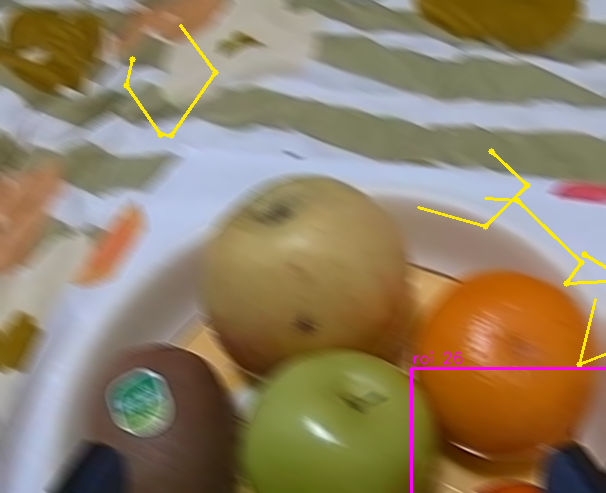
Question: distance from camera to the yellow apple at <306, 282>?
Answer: 15.3 cm

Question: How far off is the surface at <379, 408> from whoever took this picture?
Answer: 12.9 cm

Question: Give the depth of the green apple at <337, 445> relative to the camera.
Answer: 12.4 cm

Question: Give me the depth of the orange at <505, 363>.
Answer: 13.5 cm

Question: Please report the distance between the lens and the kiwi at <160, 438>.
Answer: 15.0 cm

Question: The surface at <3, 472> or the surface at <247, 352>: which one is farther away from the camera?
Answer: the surface at <3, 472>

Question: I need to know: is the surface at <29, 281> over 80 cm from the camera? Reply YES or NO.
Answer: NO

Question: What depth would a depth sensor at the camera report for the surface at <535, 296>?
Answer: 14.5 cm

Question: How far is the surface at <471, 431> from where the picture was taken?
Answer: 13.9 cm

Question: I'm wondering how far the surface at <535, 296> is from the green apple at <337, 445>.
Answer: 7.1 cm

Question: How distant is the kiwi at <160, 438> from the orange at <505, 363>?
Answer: 10.2 cm

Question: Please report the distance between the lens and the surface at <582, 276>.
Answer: 16.5 cm

